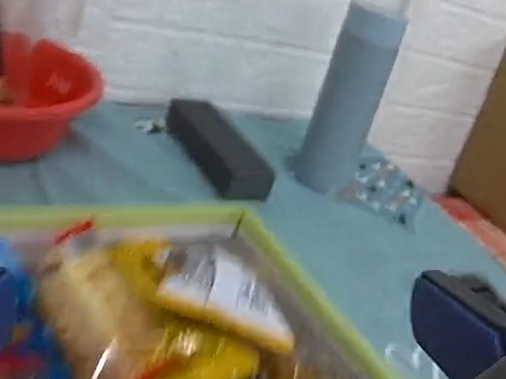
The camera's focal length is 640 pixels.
Q: Would the grey tumbler get closer to the centre if the camera's view shifted right?
A: Yes.
Q: Suppose a camera move to centre the grey tumbler is too small. Which side of centre will the grey tumbler still be on, right or left?
A: Right.
